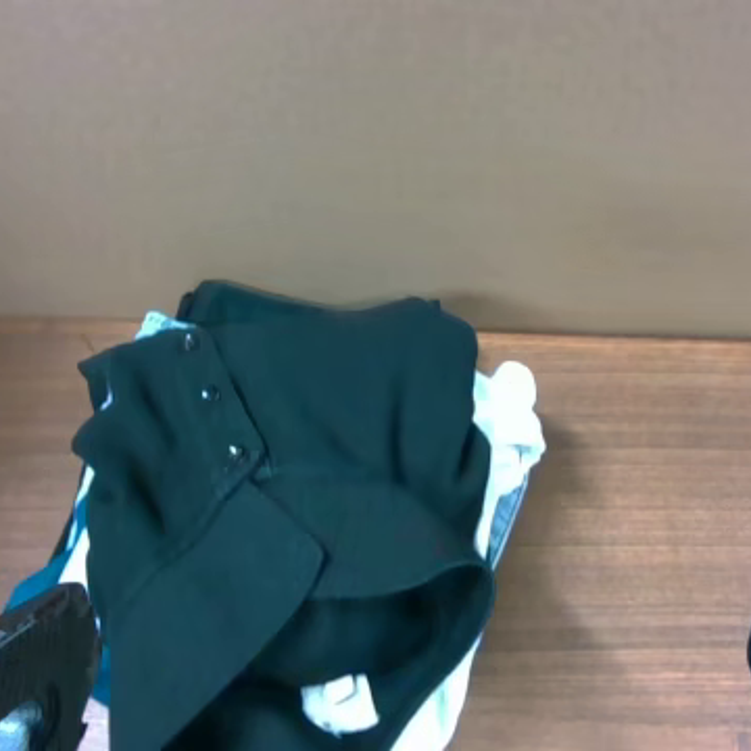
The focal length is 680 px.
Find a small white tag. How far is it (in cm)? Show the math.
Pixel: (336, 701)
Edge pixels: (307, 716), (370, 698)
Size in the image = √((370 - 307)² + (716 - 698)²) = 66 px
True size ≈ 2.8 cm
Depth = focal length × true size / size in the image = 680 × 2.8 / 66 = 28.8 cm
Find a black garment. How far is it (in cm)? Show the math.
Pixel: (282, 449)
Edge pixels: (89, 520), (477, 513)
Size in the image = √((477 - 89)² + (520 - 513)²) = 388 px
True size ≈ 18.2 cm
Depth = focal length × true size / size in the image = 680 × 18.2 / 388 = 31.9 cm
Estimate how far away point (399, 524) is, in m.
0.302
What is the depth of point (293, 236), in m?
0.468
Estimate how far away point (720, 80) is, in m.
0.337
